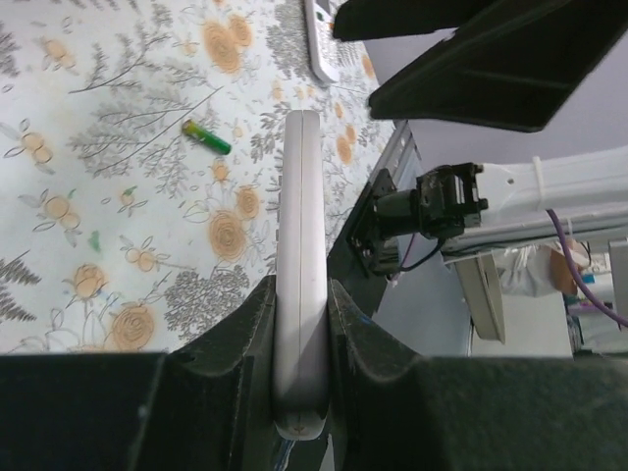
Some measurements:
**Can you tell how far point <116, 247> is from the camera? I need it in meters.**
0.234 meters from the camera.

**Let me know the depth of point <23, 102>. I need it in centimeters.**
Somewhere near 20.3 centimeters.

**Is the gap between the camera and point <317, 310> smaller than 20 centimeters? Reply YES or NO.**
YES.

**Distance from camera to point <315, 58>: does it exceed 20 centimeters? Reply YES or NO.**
YES.

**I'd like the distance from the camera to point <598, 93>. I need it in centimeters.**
It's about 60.6 centimeters away.

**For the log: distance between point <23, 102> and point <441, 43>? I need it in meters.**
roughly 0.211 meters

